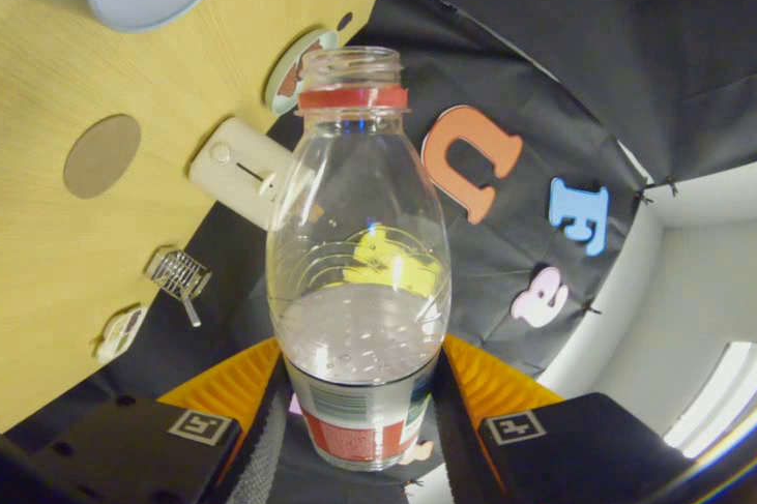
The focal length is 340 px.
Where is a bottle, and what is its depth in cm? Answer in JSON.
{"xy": [357, 239], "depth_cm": 8.8}
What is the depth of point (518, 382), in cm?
8.7
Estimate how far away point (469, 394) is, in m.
0.084
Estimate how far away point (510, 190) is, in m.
1.024
